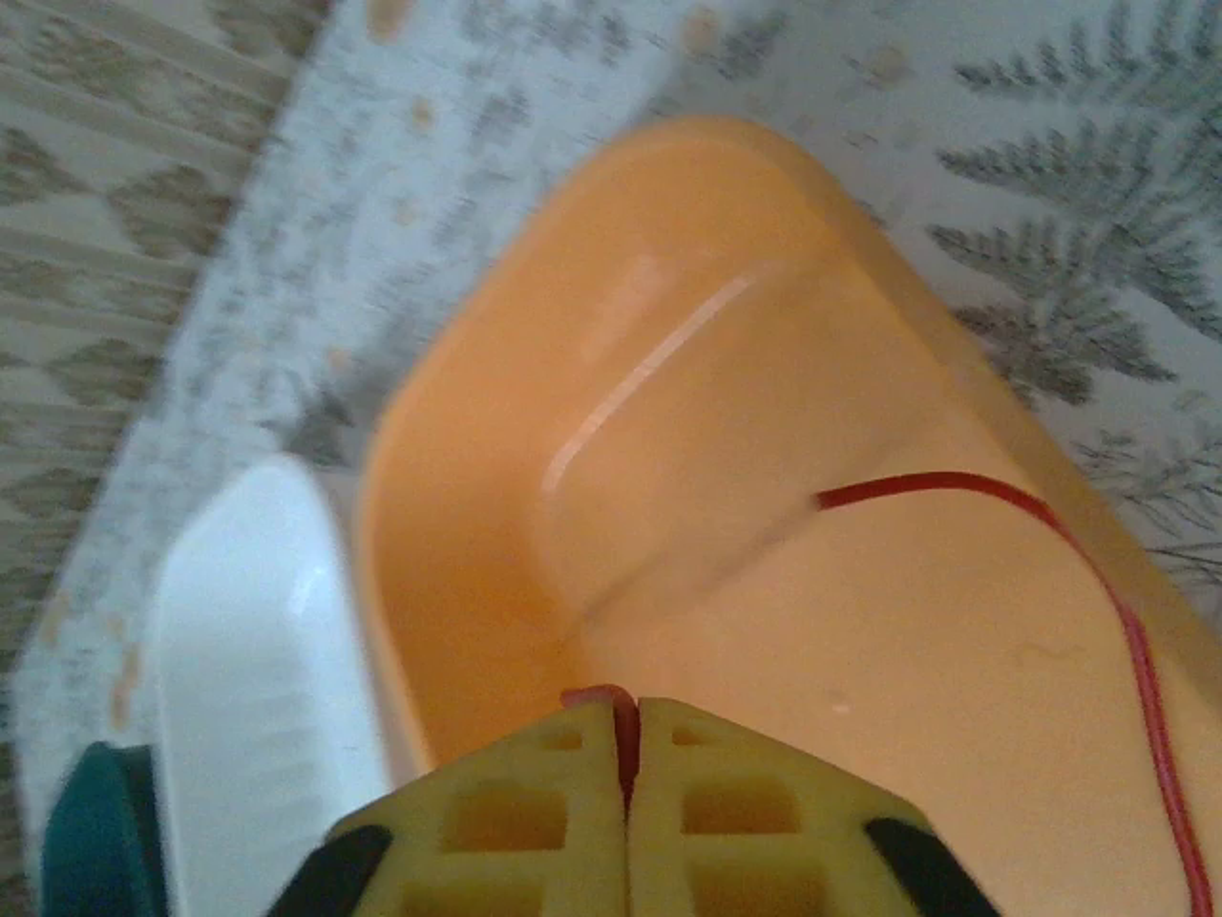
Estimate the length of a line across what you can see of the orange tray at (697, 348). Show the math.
Actual size ≈ 18.6 cm
Opposite edges: (396, 398), (1174, 592)
Size in the image = √((1174 - 396)² + (592 - 398)²) = 802 px
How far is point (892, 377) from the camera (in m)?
0.180
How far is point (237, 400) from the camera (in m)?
0.419
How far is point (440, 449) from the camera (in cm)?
22.1
